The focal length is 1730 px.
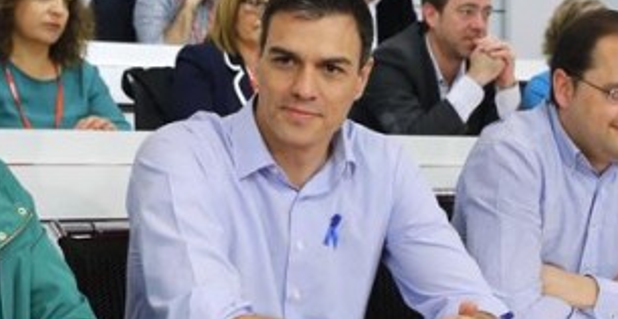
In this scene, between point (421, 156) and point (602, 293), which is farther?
point (421, 156)

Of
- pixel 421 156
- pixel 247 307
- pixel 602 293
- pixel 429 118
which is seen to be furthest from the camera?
pixel 429 118

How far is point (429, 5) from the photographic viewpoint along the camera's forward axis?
13.5ft

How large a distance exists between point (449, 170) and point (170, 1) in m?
2.67

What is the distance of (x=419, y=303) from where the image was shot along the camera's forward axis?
6.87 feet

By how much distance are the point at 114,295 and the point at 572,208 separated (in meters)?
0.62

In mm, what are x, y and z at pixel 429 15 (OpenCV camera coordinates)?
(287, -345, 4125)

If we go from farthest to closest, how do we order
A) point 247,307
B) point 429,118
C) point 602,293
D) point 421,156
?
point 429,118
point 421,156
point 602,293
point 247,307

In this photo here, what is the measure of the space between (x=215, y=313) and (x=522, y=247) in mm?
554

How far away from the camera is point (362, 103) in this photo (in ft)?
12.4

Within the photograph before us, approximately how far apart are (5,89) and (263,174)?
1.28 m

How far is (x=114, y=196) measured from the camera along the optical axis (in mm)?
2470

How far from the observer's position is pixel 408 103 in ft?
12.5

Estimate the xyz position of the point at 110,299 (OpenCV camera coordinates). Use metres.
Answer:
(-0.24, 0.17, 2.13)

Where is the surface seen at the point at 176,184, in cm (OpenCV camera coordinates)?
(-15, 3, 193)

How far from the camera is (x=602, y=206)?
2.30m

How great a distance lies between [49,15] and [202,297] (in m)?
1.58

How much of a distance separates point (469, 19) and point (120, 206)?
1.74 m

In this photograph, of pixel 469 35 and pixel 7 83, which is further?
pixel 469 35

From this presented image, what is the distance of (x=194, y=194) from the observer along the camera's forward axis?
1931mm

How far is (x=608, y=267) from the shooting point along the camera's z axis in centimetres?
233

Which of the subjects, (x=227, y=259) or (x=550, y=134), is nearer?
(x=227, y=259)

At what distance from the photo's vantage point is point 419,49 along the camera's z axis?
393cm
